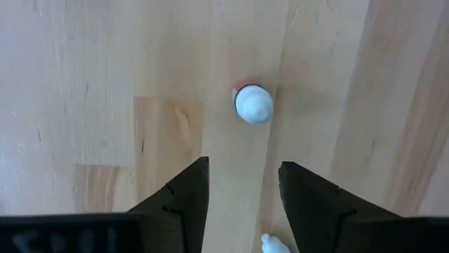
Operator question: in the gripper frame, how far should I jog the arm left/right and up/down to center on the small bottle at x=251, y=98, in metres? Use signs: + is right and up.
[0.001, 0.033]
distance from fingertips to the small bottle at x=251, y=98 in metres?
0.034
